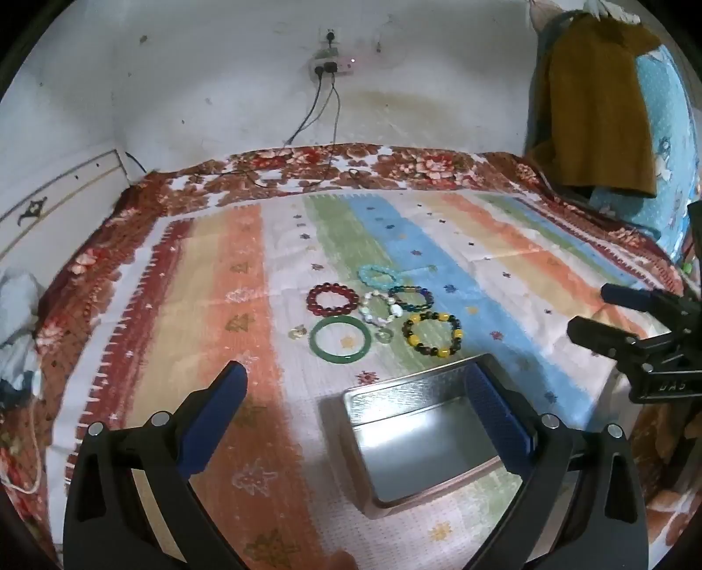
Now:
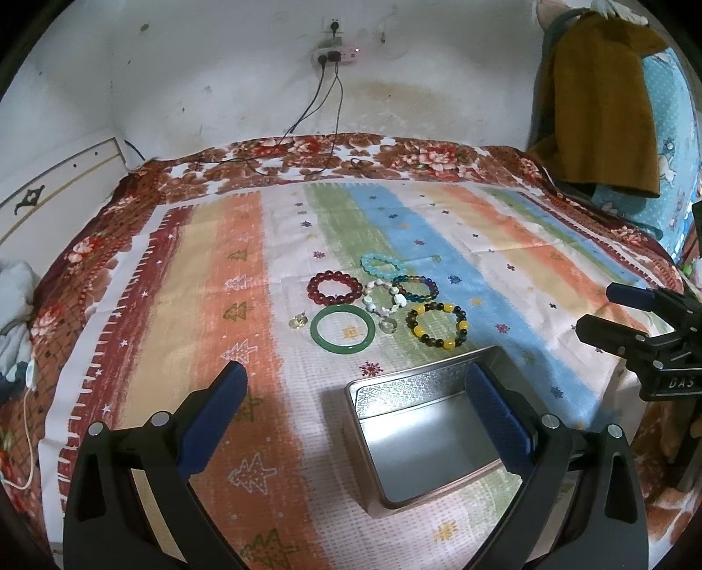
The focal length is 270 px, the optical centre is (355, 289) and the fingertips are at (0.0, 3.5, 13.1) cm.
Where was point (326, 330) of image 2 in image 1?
[324, 341]
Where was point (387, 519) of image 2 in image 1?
[383, 520]
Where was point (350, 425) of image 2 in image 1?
[346, 430]
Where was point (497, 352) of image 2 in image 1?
[490, 359]
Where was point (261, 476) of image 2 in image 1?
[263, 480]
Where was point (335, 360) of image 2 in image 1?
[333, 369]
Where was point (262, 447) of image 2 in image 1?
[264, 452]
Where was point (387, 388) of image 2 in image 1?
[381, 395]
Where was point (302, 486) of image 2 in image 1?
[303, 489]
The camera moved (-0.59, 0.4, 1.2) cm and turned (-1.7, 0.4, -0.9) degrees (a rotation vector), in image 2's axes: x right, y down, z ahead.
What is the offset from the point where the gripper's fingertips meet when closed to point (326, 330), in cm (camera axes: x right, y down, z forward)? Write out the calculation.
Match in image 1: (324, 341)
Lens distortion: small
With the camera's turn undone = (324, 341) rotated by (1.7, -0.4, 0.9) degrees = (322, 332)
Parallax in x = 322 - 326 = -4 px, too small to triangulate
Depth ≈ 31.0 cm
Right of the camera = (x - centre x) × depth / focal length = (326 - 355) × 31.0 / 270 = -3.3 cm
Down from the camera = (y - centre y) × depth / focal length = (330 - 289) × 31.0 / 270 = 4.7 cm
From the fingertips = (right, down, depth) - fingertips = (-3.3, 4.7, 31.0) - (0.0, 3.5, 13.1) = (-3.3, 1.2, 17.9) cm
Between the fingers? no
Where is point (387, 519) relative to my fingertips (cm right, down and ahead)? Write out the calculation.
Match in image 1: (383, 520)
Lens distortion: too large to triangulate
Depth ≈ 15.1 cm
Right of the camera ≈ 2.4 cm
Down from the camera ≈ 17.8 cm
From the fingertips = (right, down, depth) - fingertips = (2.4, 17.8, 15.1) - (0.0, 3.5, 13.1) = (2.4, 14.3, 2.0) cm
Between the fingers? no
